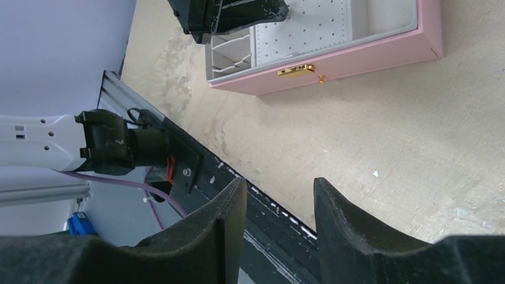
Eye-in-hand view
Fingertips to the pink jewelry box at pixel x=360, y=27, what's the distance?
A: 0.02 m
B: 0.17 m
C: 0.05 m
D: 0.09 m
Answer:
B
